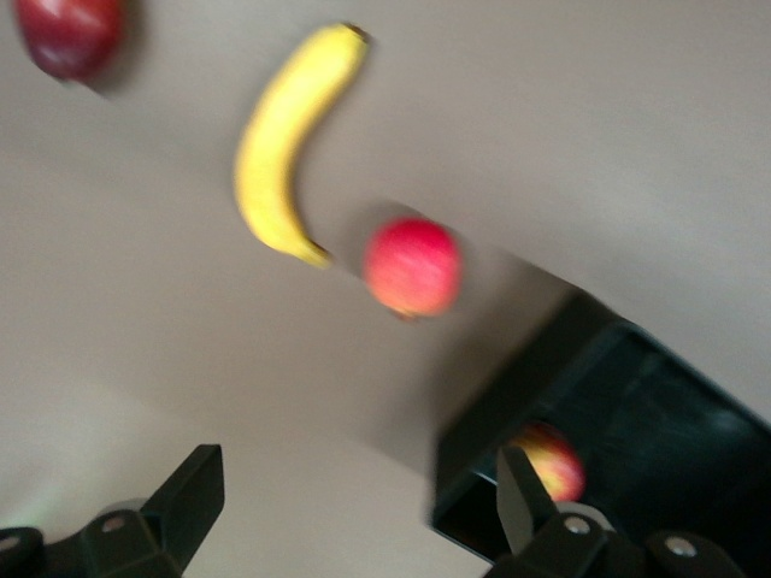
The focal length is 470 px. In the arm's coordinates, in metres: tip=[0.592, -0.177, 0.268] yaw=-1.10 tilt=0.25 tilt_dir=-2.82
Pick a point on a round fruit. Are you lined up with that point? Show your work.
Round fruit: pixel (413, 267)
Going straight down, the gripper lands at: (385, 287)
Gap right in the picture ≈ 0.022 m
Gap up in the picture ≈ 0.017 m
Picture right, in the arm's axes = (cos(yaw), sin(yaw)) = (cos(-1.10), sin(-1.10)) = (0.454, -0.891)
Picture up, in the arm's axes = (-sin(yaw), cos(yaw)) = (0.891, 0.454)
Move = gap right × picture right + gap up × picture up = 0.022 × (0.454, -0.891) + 0.017 × (0.891, 0.454) = (0.025, -0.012) m
Goal = tip + move = (0.592, -0.177) + (0.025, -0.012) = (0.617, -0.189) m
Distance to move = √(0.025² + (-0.012)²) = 0.028 m
Lined up (within 0.02 m)? 0.028 ≥ 0.02, so no
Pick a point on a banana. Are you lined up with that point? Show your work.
Banana: pixel (283, 146)
Going straight down, the gripper lands at: (385, 287)
Gap right in the picture ≈ -0.078 m
Gap up in the picture ≈ 0.105 m
Picture right, in the arm's axes = (cos(yaw), sin(yaw)) = (cos(-1.10), sin(-1.10)) = (0.454, -0.891)
Picture up, in the arm's axes = (-sin(yaw), cos(yaw)) = (0.891, 0.454)
Move = gap right × picture right + gap up × picture up = -0.078 × (0.454, -0.891) + 0.105 × (0.891, 0.454) = (0.058, 0.117) m
Goal = tip + move = (0.592, -0.177) + (0.058, 0.117) = (0.650, -0.060) m
Distance to move = √(0.058² + 0.117²) = 0.131 m
Lined up (within 0.02 m)? 0.131 ≥ 0.02, so no
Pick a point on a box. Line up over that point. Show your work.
Box: pixel (675, 408)
Going straight down, the gripper lands at: (385, 287)
Gap right in the picture ≈ 0.280 m
Gap up in the picture ≈ -0.148 m
Picture right, in the arm's axes = (cos(yaw), sin(yaw)) = (cos(-1.10), sin(-1.10)) = (0.454, -0.891)
Picture up, in the arm's axes = (-sin(yaw), cos(yaw)) = (0.891, 0.454)
Move = gap right × picture right + gap up × picture up = 0.280 × (0.454, -0.891) + (-0.148) × (0.891, 0.454) = (-0.005, -0.317) m
Goal = tip + move = (0.592, -0.177) + (-0.005, -0.317) = (0.587, -0.494) m
Distance to move = √((-0.005)² + (-0.317)²) = 0.317 m
Lined up before the move (within 0.02 m)? 0.317 ≥ 0.02, so no
